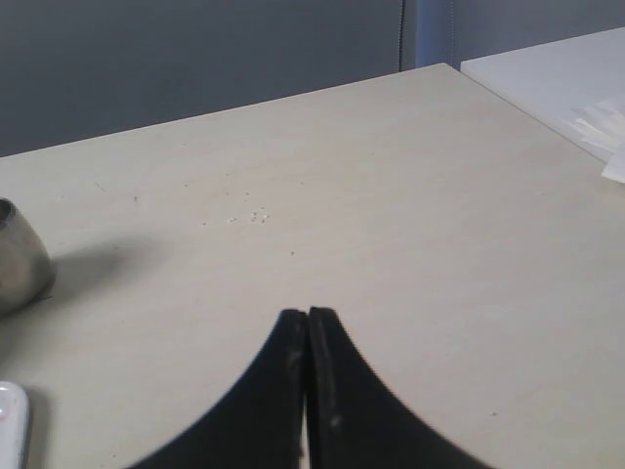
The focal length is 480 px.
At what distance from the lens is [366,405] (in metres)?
0.076

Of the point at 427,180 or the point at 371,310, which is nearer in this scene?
the point at 371,310

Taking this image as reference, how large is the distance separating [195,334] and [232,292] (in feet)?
0.147

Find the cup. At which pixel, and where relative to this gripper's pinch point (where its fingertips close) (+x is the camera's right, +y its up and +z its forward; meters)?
[19, 259], offset (-0.225, -0.003, 0.254)

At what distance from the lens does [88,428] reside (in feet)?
0.992

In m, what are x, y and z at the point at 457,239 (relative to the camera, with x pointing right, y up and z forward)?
(0.122, -0.021, 0.401)

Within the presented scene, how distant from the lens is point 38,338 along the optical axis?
36.9 cm

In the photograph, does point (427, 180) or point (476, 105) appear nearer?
point (427, 180)

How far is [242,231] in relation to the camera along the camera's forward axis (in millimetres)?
445

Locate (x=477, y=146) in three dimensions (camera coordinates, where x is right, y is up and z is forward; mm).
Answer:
(176, 73, 514)

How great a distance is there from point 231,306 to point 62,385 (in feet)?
0.408

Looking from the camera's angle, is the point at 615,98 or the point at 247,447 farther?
the point at 615,98

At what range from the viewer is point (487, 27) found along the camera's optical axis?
99.1 cm

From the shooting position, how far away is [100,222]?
0.485 m

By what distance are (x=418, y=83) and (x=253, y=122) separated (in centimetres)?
23.2

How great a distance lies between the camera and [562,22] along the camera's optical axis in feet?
3.406

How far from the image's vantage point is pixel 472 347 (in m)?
0.316

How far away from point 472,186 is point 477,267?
11.1 centimetres
